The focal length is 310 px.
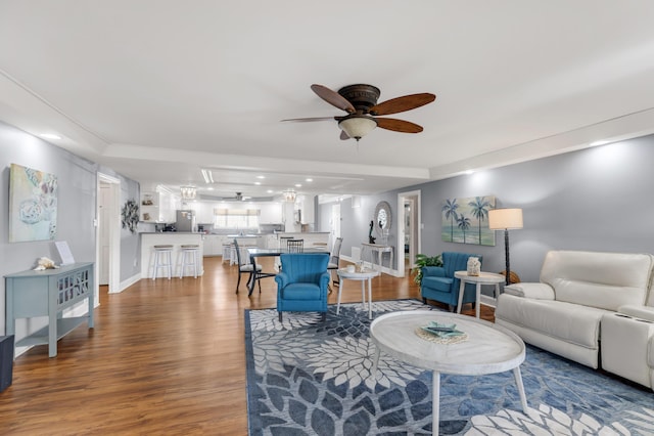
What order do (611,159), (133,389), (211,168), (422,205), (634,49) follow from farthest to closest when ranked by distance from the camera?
(422,205), (211,168), (611,159), (133,389), (634,49)

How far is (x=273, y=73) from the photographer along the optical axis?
2289mm

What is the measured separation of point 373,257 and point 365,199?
195 cm

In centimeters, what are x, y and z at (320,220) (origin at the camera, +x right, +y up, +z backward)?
(-29, -11, -1360)

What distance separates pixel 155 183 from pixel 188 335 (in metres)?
4.76

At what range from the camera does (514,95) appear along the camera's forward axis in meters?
2.67

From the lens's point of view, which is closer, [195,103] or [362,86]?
[362,86]

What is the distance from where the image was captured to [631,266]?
3023mm

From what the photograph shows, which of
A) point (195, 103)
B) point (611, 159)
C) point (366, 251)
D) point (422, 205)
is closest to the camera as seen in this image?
point (195, 103)

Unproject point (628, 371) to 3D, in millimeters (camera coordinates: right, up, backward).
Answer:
(2359, -1194, -2430)

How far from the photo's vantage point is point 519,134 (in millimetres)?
3801

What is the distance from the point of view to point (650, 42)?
1905mm

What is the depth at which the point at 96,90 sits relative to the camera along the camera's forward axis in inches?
102

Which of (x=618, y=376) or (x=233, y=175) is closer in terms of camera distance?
(x=618, y=376)

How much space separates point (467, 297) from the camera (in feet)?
14.6

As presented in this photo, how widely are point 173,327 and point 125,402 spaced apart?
1.66m

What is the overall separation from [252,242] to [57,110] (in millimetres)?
7192

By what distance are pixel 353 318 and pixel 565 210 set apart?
119 inches

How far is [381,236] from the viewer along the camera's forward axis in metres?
8.24

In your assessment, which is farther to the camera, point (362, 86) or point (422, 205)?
point (422, 205)

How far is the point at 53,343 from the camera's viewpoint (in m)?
2.99

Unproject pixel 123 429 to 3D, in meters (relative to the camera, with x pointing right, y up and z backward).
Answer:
(-1.26, -1.31, -1.93)

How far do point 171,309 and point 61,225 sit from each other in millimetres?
1752
